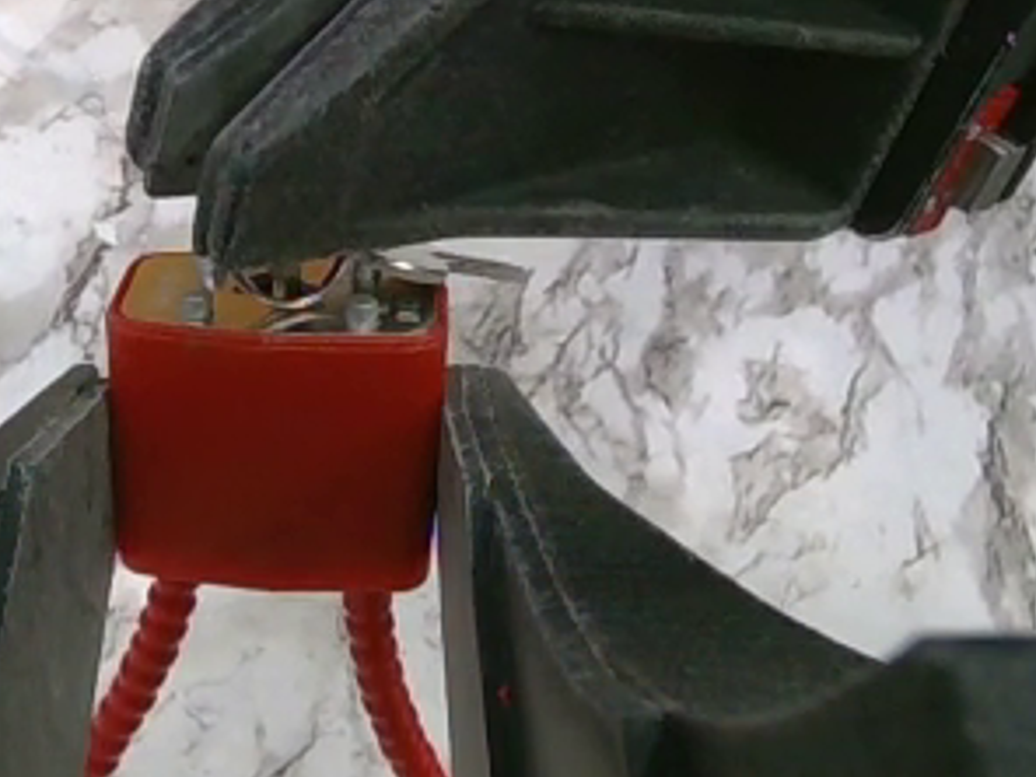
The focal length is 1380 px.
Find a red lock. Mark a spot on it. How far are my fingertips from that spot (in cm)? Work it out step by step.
Where the fingertips would meet: at (275, 399), depth ≈ 14.9 cm
Red lock: at (271, 428), depth ≈ 13.3 cm
Ahead = object depth − fingertip depth = 13.3 − 14.9 = -1.6 cm
Right of the fingertips ≈ 0.0 cm
Down from the fingertips ≈ 0.1 cm
Straight-line distance = √(ahead² + right² + down²) = √((-1.6)² + 0.0² + 0.1²) = 1.6 cm
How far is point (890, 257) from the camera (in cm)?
48.4
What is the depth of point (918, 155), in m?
0.153
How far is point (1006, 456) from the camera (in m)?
0.449
